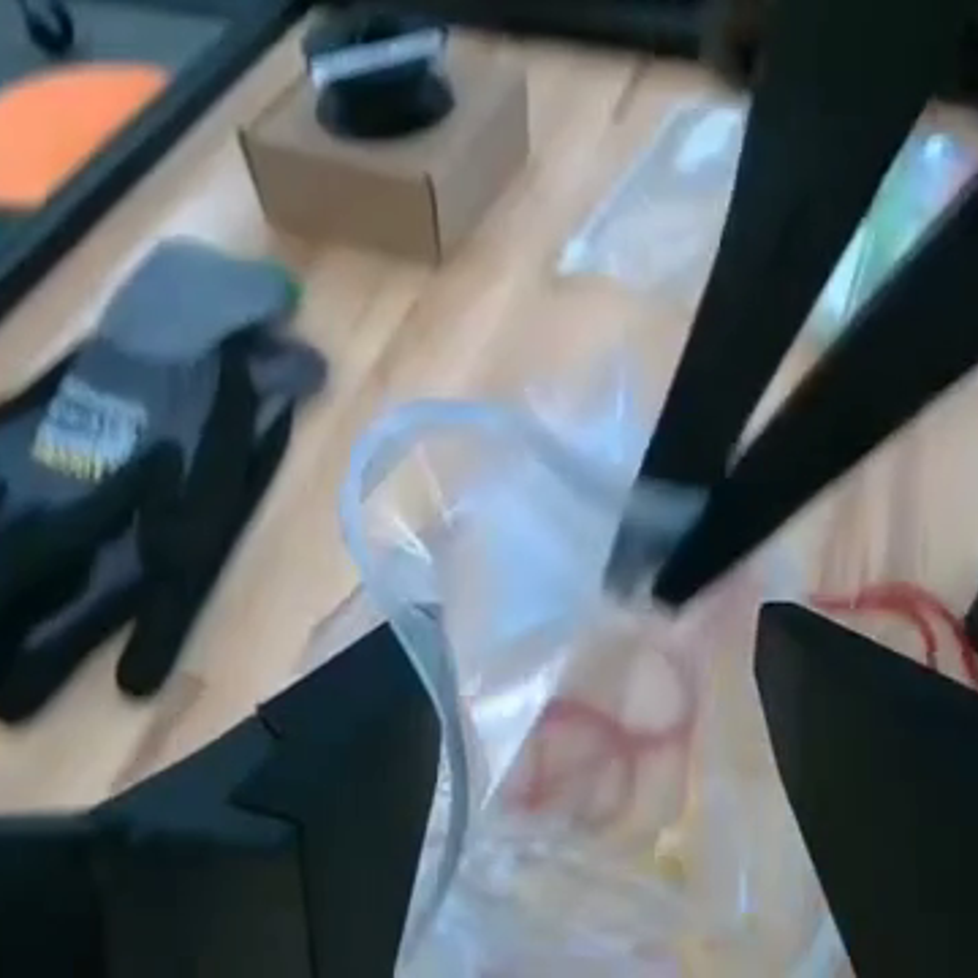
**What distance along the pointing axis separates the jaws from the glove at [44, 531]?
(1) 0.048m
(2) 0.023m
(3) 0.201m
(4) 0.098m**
(3)

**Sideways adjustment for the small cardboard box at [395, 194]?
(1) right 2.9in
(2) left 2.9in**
(2)

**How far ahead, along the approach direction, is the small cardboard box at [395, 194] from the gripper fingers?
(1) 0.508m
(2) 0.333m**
(2)

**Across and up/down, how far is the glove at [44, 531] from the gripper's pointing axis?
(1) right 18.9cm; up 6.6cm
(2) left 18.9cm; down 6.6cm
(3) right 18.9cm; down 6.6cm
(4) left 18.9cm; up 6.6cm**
(2)

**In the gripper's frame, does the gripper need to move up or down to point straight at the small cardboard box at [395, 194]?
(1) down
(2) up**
(2)

